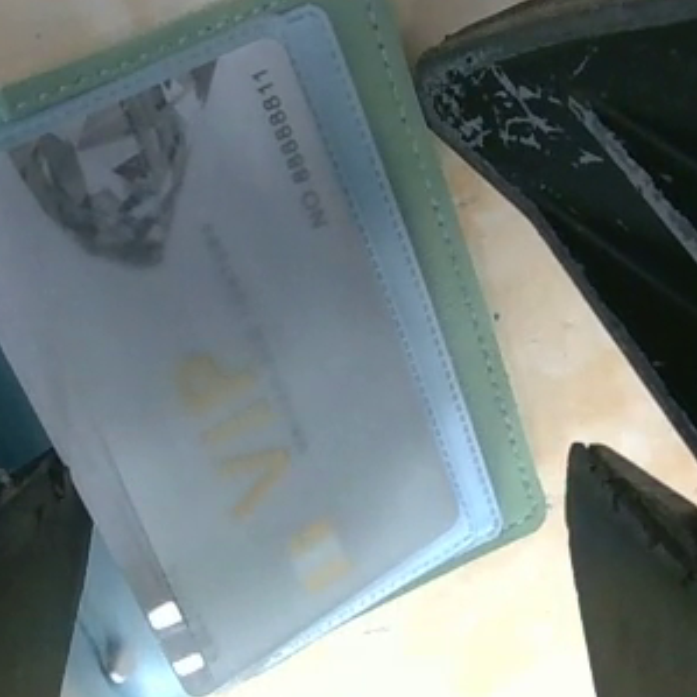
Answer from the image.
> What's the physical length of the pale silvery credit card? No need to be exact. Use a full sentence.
Lengthwise, the pale silvery credit card comes in at around 9 cm.
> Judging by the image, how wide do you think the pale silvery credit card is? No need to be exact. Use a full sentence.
Edge to edge, the pale silvery credit card spans 6 cm.
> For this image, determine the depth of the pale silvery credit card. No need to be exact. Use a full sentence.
From the look of it, the pale silvery credit card is 14 cm from the camera.
